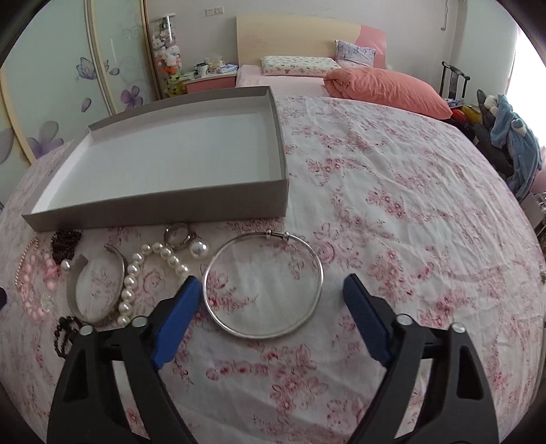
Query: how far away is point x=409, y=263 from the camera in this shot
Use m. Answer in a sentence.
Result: The depth of point x=409, y=263 is 0.126 m.
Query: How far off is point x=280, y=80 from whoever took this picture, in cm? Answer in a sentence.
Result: Seen from the camera, point x=280, y=80 lies at a depth of 126.8 cm.
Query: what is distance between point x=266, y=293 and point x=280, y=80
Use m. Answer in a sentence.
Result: A straight line from point x=266, y=293 to point x=280, y=80 would be 1.565 m long.
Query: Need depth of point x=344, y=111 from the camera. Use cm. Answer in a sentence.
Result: Measured from the camera, point x=344, y=111 is 27.9 cm away.
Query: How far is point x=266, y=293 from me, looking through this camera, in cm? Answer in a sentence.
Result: From where the picture was taken, point x=266, y=293 is about 11.8 cm away.
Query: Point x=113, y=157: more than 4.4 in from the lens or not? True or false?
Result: true
